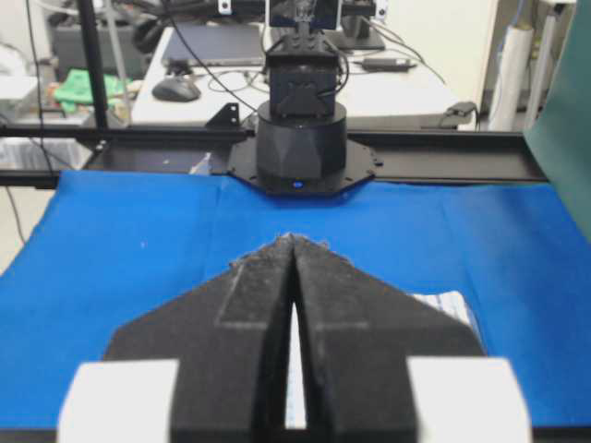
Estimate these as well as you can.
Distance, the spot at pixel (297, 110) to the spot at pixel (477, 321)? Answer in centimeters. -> ~30.2 cm
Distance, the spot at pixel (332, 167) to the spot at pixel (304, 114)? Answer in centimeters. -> ~7.9 cm
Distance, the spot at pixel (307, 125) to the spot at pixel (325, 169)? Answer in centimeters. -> ~6.4 cm
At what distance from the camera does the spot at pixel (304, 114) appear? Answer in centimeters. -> The camera is 68.0 cm from the spot at pixel (304, 114).
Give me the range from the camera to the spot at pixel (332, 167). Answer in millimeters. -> Depth: 724 mm.
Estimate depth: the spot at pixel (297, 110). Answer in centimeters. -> That's 67.2 cm.
